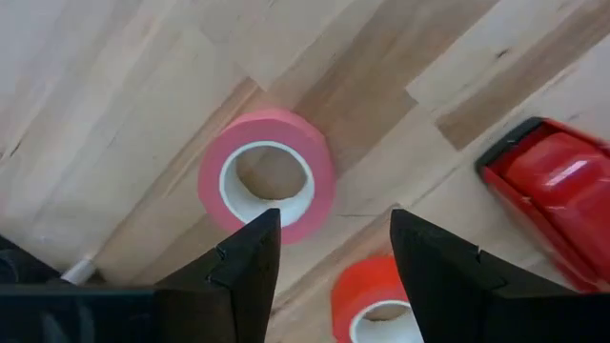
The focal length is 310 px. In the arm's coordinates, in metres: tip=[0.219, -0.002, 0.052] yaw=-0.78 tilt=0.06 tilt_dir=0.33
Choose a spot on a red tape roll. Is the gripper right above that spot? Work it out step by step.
Red tape roll: at (375, 297)
Where the gripper would land: (328, 198)
Error right in the image ≈ 0.025 m
Error up in the image ≈ -0.058 m
Image right, in the arm's axes = (cos(yaw), sin(yaw)) = (cos(-0.78), sin(-0.78)) = (0.711, -0.703)
Image up, in the arm's axes = (-sin(yaw), cos(yaw)) = (0.703, 0.711)
Move = error right × image right + error up × image up = 0.025 × (0.711, -0.703) + (-0.058) × (0.703, 0.711) = (-0.023, -0.059) m
Goal = tip + move = (0.219, -0.002) + (-0.023, -0.059) = (0.196, -0.061) m
Length of the move = √((-0.023)² + (-0.059)²) = 0.063 m
Lined up (within 0.02 m)? 0.063 ≥ 0.02, so no
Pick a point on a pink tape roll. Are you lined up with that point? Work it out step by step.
Pink tape roll: at (269, 173)
Where the gripper would land: (328, 198)
Error right in the image ≈ -0.029 m
Error up in the image ≈ 0.004 m
Image right, in the arm's axes = (cos(yaw), sin(yaw)) = (cos(-0.78), sin(-0.78)) = (0.711, -0.703)
Image up, in the arm's axes = (-sin(yaw), cos(yaw)) = (0.703, 0.711)
Move = error right × image right + error up × image up = -0.029 × (0.711, -0.703) + 0.004 × (0.703, 0.711) = (-0.018, 0.023) m
Goal = tip + move = (0.219, -0.002) + (-0.018, 0.023) = (0.201, 0.021) m
Length of the move = √((-0.018)² + 0.023²) = 0.029 m
Lined up (within 0.02 m)? 0.029 ≥ 0.02, so no
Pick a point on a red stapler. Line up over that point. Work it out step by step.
Red stapler: at (546, 202)
Where the gripper would land: (328, 198)
Error right in the image ≈ 0.083 m
Error up in the image ≈ 0.005 m
Image right, in the arm's axes = (cos(yaw), sin(yaw)) = (cos(-0.78), sin(-0.78)) = (0.711, -0.703)
Image up, in the arm's axes = (-sin(yaw), cos(yaw)) = (0.703, 0.711)
Move = error right × image right + error up × image up = 0.083 × (0.711, -0.703) + 0.005 × (0.703, 0.711) = (0.063, -0.055) m
Goal = tip + move = (0.219, -0.002) + (0.063, -0.055) = (0.282, -0.057) m
Length of the move = √(0.063² + (-0.055)²) = 0.084 m
Lined up before moving (within 0.02 m)? 0.084 ≥ 0.02, so no
